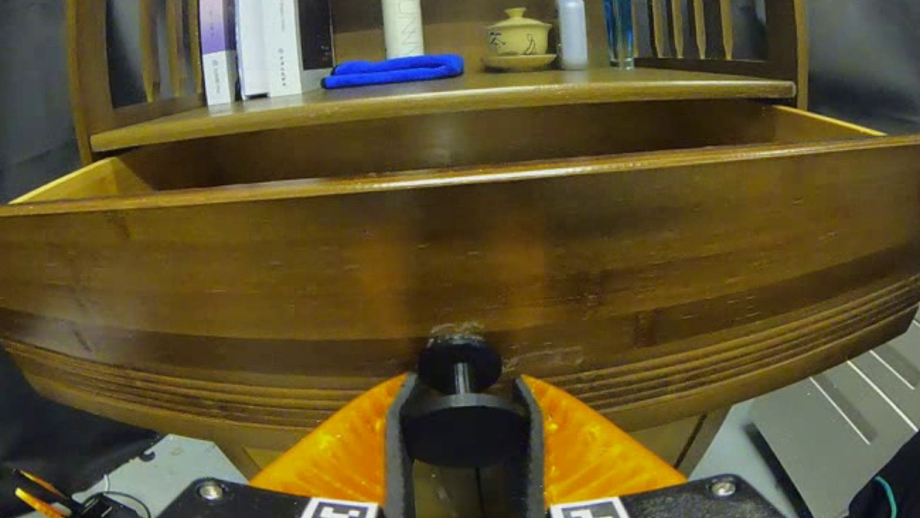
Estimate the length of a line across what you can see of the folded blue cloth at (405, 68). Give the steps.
True size ~ 14.2 cm
Opposite edges: (326, 77), (463, 63)
Size in pixels = sqrt((463 - 326)**2 + (77 - 63)**2) = 138 px
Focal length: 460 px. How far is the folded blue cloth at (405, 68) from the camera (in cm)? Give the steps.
Distance = focal length * true size / size in pixels = 460 * 14.2 / 138 = 47.3 cm
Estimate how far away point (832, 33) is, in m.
0.78
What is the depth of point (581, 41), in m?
0.49
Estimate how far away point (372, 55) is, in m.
0.59
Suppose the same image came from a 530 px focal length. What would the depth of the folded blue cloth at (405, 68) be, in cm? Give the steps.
Distance = focal length * true size / size in pixels = 530 * 14.2 / 138 = 54.5 cm
